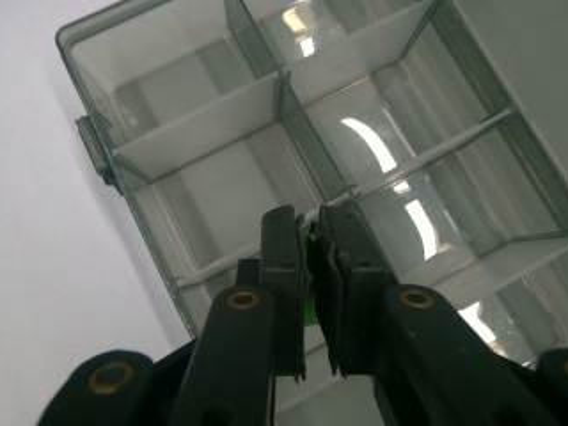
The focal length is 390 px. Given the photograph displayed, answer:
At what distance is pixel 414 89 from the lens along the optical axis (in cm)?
17.6

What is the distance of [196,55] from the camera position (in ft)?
0.57

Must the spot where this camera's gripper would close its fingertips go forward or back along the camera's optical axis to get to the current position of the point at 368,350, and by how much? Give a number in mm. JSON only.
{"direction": "back", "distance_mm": 37}

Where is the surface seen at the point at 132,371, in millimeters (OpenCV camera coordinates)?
(-22, 23, 55)

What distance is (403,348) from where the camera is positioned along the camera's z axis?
61 millimetres

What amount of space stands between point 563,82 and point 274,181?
0.454ft

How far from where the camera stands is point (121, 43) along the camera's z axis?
5.82 inches

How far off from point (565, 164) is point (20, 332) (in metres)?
0.25

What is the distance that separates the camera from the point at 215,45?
0.17m

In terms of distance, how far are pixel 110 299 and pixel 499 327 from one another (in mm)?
164

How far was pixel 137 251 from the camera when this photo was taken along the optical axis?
16.3cm

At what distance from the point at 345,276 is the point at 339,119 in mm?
114

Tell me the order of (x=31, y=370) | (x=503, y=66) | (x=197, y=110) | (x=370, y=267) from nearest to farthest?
(x=370, y=267) < (x=197, y=110) < (x=31, y=370) < (x=503, y=66)

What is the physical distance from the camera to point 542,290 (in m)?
0.17

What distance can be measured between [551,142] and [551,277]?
0.196ft

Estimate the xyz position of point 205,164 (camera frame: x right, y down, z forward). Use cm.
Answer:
(-3.4, -2.1, 16.7)

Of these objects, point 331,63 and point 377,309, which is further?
point 331,63

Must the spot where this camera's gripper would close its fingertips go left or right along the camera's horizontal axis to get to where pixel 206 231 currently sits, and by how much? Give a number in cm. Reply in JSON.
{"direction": "left", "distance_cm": 3.8}

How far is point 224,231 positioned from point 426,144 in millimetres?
97

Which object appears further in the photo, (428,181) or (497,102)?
(428,181)

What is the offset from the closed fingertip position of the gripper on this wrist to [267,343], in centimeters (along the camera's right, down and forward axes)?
(-0.8, 1.3, -5.7)

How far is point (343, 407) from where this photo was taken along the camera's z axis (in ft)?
0.52

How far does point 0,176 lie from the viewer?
16.4cm

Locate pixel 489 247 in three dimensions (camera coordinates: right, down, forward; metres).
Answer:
(0.088, 0.015, 0.169)

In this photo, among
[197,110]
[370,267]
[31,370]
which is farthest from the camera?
[31,370]

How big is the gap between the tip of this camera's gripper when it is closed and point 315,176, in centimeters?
5.9

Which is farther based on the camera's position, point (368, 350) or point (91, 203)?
point (91, 203)
